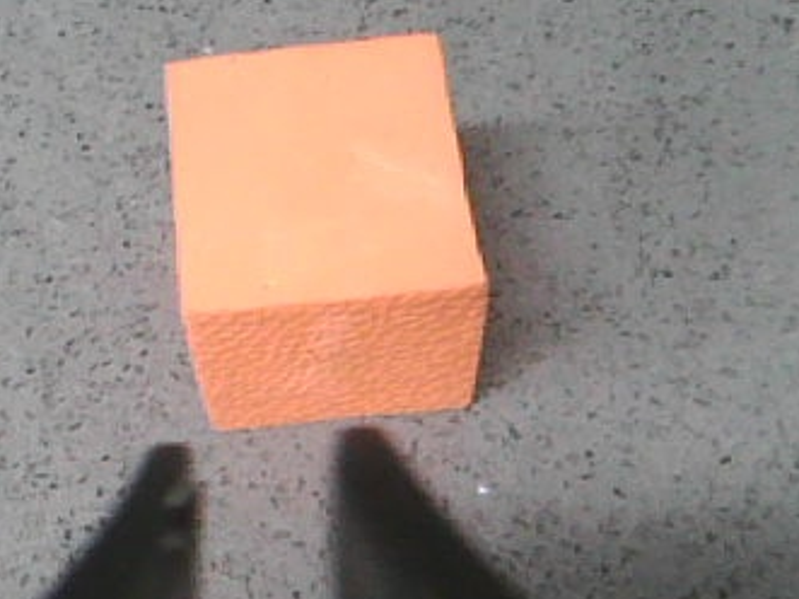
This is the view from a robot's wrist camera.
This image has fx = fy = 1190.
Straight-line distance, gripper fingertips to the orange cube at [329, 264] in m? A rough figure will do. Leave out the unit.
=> 0.11
